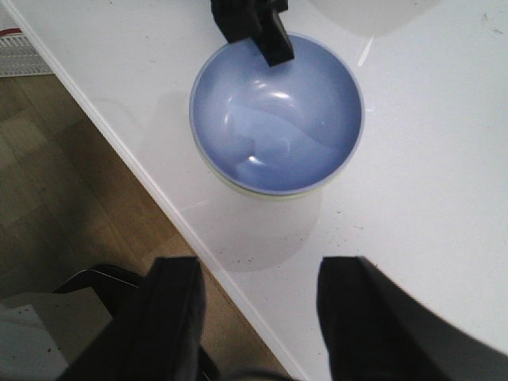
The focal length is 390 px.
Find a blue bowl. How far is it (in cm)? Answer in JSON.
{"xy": [275, 128], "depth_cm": 37.0}
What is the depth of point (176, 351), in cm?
7.6
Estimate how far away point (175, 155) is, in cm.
37.6
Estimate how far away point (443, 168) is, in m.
0.383
